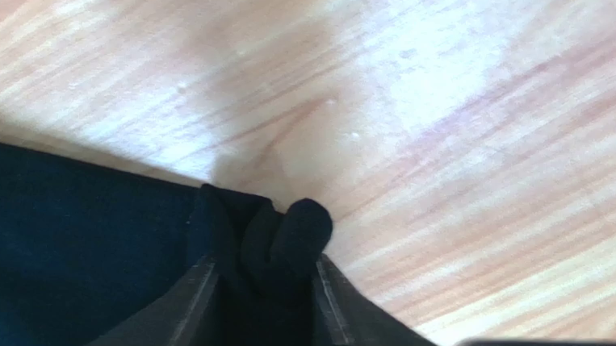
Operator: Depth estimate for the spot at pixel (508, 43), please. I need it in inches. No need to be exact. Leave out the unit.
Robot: 6
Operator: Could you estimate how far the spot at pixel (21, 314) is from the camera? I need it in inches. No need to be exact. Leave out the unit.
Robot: 7
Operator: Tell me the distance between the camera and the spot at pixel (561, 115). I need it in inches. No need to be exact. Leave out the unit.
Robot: 6
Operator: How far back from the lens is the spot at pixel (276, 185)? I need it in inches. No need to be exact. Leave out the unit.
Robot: 6
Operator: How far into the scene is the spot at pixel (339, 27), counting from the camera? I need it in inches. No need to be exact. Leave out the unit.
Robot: 6
